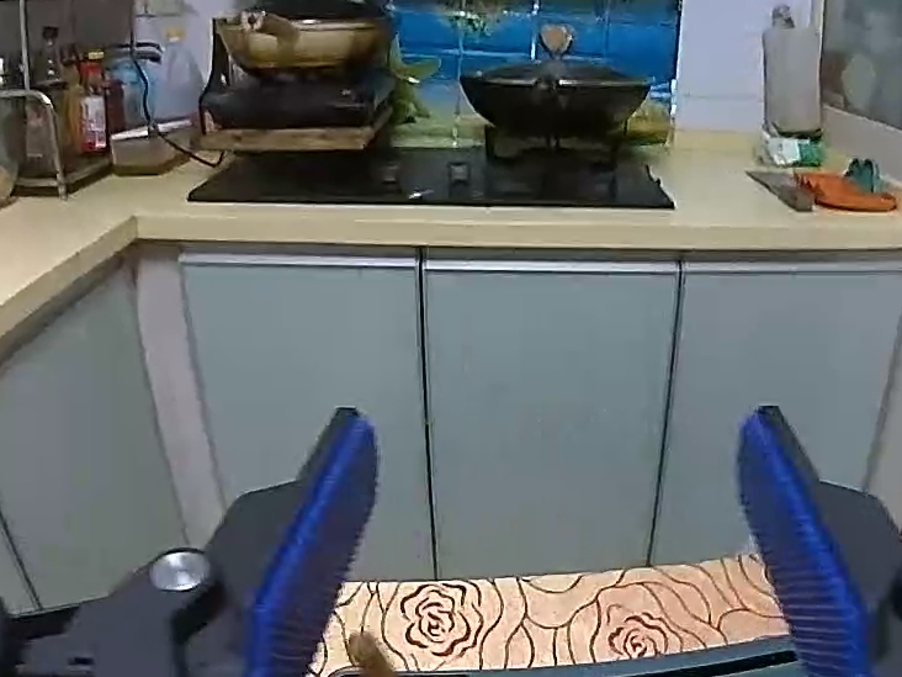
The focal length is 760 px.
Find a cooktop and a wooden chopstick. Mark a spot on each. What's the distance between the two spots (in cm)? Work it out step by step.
Cooktop: at (562, 179), depth ~ 125.2 cm
Wooden chopstick: at (364, 646), depth ~ 13.5 cm
Offset in the image plane ~ 18.8 cm
Depth offset = 125.2 - 13.5 = 111.7 cm
Straight-line distance = sqrt(offset in the image plane**2 + depth offset**2) = sqrt(18.8**2 + 111.7**2) = 113.3 cm
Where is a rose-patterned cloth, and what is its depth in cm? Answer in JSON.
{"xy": [664, 607], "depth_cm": 48.4}
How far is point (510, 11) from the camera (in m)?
1.482
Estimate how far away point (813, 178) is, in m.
1.231
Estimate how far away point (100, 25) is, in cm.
130.0
